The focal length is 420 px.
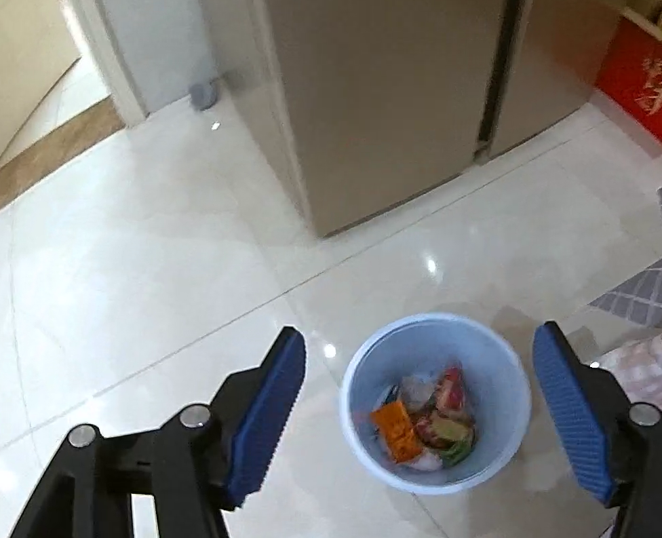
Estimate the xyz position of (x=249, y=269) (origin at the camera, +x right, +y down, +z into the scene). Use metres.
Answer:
(-0.181, 0.002, 0.920)

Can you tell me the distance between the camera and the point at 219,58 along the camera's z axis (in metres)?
1.042

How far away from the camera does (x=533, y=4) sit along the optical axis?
57.3 centimetres

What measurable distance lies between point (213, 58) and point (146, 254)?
0.652 m

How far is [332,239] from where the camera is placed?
92.7 centimetres

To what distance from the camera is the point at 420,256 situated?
882 millimetres

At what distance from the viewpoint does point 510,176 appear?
946 millimetres

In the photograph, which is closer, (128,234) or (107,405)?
(107,405)

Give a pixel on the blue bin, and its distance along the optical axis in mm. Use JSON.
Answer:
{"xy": [502, 370], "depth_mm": 527}

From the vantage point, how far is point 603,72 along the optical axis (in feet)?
3.274

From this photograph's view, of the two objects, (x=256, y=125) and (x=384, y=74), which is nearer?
(x=384, y=74)

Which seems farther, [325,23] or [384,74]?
[384,74]

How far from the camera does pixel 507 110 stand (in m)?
0.820

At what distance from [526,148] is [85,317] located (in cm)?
122.0

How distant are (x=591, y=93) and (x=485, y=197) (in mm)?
530

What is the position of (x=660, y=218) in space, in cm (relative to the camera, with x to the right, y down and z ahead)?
(84.9, -11.3, 83.2)

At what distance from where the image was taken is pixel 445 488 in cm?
45.0

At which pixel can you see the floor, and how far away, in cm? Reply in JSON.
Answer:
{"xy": [109, 281], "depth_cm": 95.1}

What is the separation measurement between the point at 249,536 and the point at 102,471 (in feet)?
2.499
